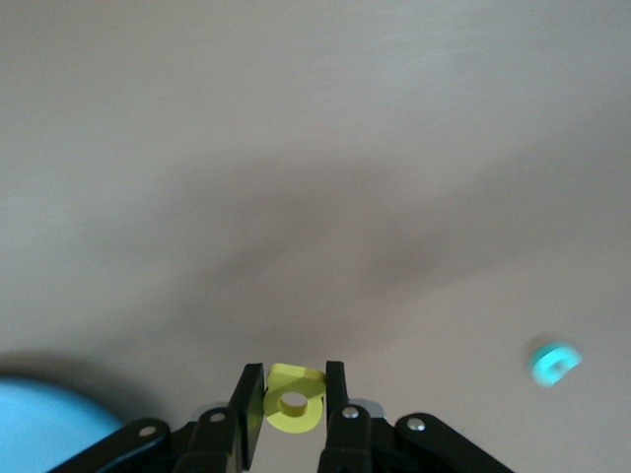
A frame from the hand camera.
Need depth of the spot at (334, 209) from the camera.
around 0.222m

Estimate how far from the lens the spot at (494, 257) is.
around 0.230m

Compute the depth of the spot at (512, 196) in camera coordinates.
around 0.219m

